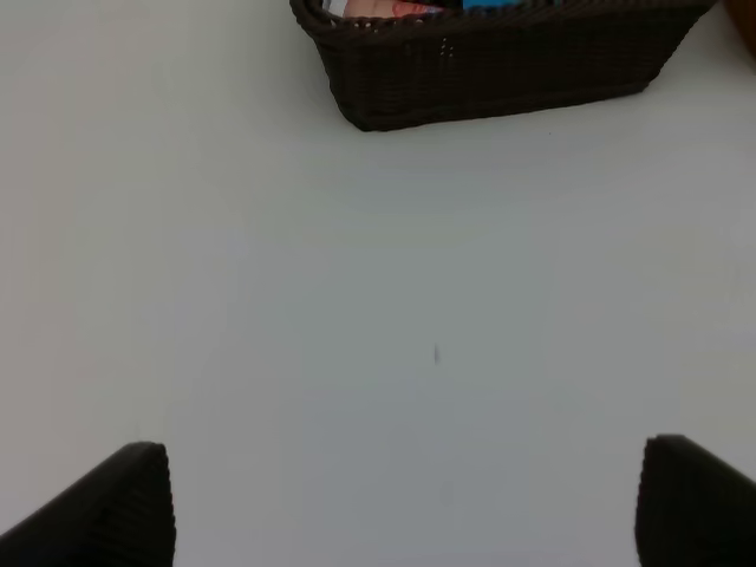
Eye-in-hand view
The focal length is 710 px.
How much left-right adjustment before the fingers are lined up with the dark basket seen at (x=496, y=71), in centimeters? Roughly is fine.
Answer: About 6 cm to the right.
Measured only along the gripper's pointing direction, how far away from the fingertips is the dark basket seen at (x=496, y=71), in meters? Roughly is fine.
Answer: 0.28 m in the pointing direction.
